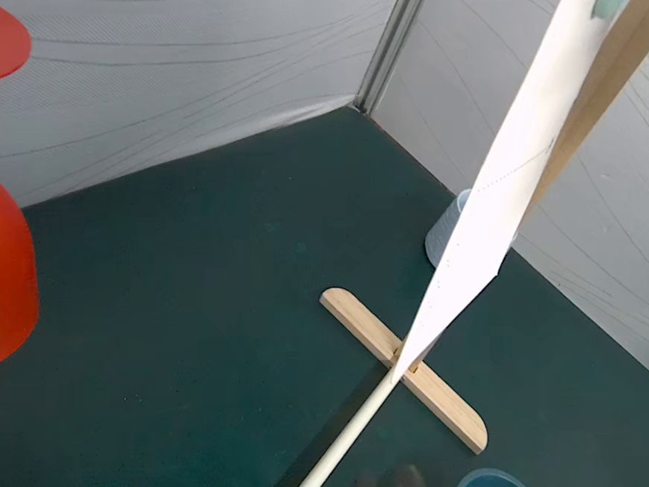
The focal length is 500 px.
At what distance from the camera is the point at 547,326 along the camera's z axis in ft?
2.15

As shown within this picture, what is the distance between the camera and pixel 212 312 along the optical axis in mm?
516

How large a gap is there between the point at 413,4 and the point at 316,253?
42.1 cm

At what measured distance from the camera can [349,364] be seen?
20.75 inches

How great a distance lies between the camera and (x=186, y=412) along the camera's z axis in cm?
44.7

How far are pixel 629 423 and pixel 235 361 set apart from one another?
1.596 feet

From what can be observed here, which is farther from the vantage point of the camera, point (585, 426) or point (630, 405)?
point (630, 405)

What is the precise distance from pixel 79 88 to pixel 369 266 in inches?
13.75

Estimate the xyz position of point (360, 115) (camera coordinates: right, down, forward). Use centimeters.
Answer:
(6.5, -20.3, 83.7)

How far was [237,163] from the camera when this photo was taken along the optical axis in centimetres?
66.3

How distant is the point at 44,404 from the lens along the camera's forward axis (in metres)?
0.42

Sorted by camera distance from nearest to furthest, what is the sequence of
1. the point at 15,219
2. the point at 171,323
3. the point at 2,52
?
the point at 2,52 → the point at 15,219 → the point at 171,323

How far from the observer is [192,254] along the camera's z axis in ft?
1.81

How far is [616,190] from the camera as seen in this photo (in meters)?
0.67

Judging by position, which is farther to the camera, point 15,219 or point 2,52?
point 15,219

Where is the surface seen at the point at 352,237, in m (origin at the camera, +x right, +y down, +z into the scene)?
(0.039, -0.008, 0.645)

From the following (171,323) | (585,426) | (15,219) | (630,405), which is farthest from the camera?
(630,405)

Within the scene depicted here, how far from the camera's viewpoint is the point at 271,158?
691 millimetres

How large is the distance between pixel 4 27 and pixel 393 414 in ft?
1.39

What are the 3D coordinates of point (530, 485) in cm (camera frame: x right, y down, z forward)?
(21.4, 23.1, 50.1)

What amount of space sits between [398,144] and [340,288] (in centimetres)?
33.0

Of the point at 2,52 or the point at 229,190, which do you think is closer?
the point at 2,52

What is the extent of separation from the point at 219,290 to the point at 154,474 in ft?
0.57
